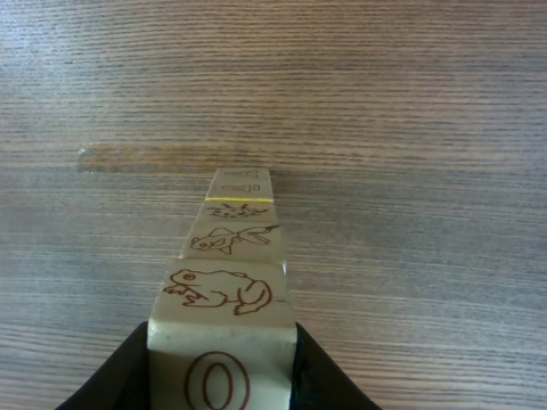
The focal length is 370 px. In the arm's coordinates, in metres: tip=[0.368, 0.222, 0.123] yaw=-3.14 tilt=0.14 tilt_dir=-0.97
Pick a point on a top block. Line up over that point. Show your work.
Top block: at (241, 183)
Where the gripper would land: (220, 339)
Gap right in the image ~ 0.002 m
Gap up in the image ~ 0.016 m
Image right, in the arm's axes = (cos(yaw), sin(yaw)) = (cos(-3.14), sin(-3.14)) = (-1.000, -0.002)
Image up, in the arm's axes = (-sin(yaw), cos(yaw)) = (0.002, -1.000)
Move = gap right * image right + gap up * image up = 0.002 * (-1.000, -0.002) + 0.016 * (0.002, -1.000) = (-0.002, -0.016) m
Goal = tip + move = (0.368, 0.222) + (-0.002, -0.016) = (0.366, 0.206) m
Length of the move = sqrt((-0.002)**2 + (-0.016)**2) = 0.016 m
Lined up already (within 0.02 m)? 0.016 < 0.02, so yes
